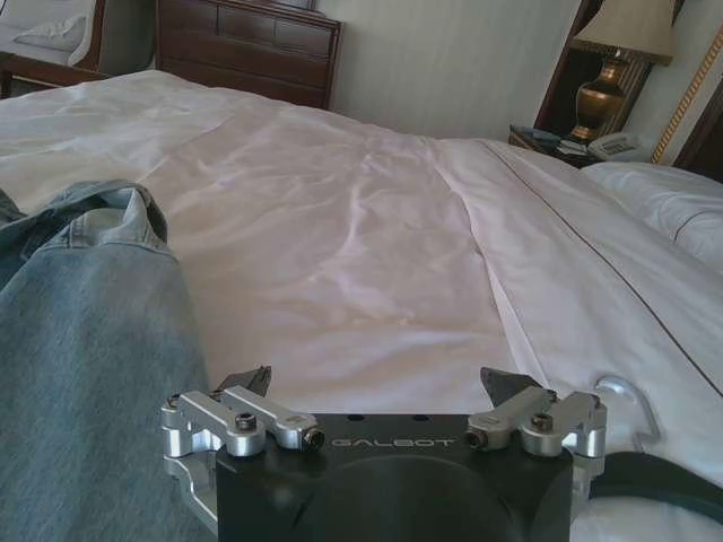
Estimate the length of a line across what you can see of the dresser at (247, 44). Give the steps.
Physical span ≈ 114.0 cm
Endpoints: (159, 26), (334, 63)
Apparent span = √((334 − 159)² + (63 − 26)²) = 179 px
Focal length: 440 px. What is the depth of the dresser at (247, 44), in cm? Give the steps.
Distance = focal length × physical span / apparent span = 440 × 114.0 / 179 = 280.2 cm
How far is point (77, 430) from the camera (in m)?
0.268
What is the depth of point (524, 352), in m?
0.506
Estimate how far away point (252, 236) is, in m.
0.655
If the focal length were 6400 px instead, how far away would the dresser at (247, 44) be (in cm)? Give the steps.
Distance = focal length × physical span / apparent span = 6400 × 114.0 / 179 = 4076.0 cm
